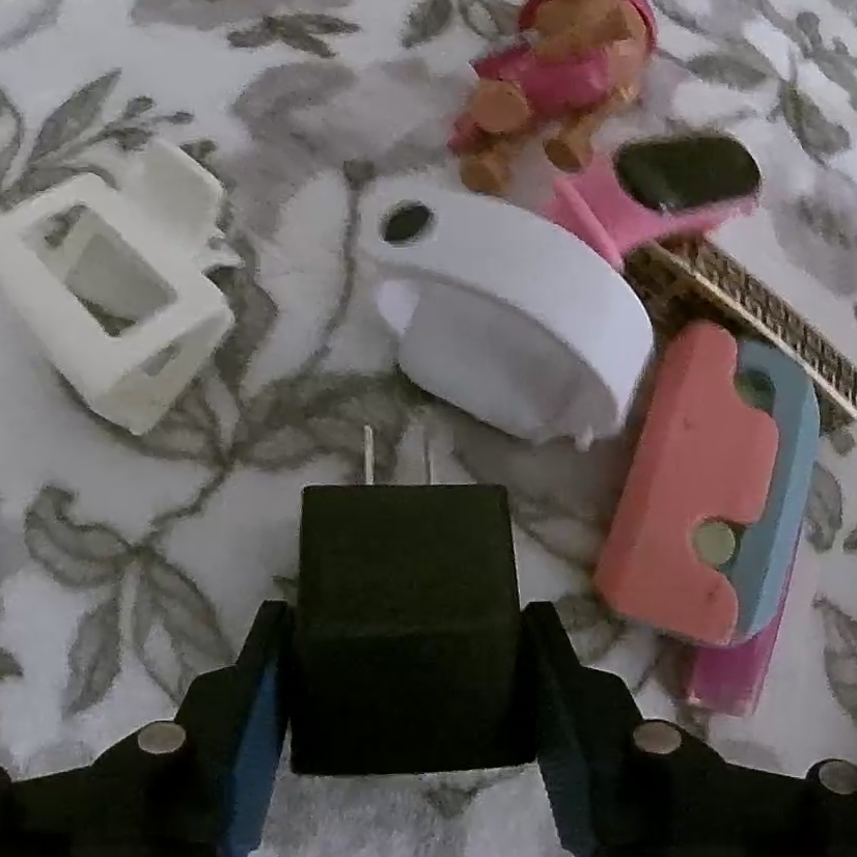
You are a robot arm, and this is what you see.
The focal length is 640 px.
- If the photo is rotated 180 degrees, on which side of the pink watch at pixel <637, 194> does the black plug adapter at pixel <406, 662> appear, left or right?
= right
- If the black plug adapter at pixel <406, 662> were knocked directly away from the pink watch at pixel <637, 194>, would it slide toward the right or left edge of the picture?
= left
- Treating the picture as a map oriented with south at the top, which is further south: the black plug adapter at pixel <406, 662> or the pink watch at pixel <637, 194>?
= the pink watch
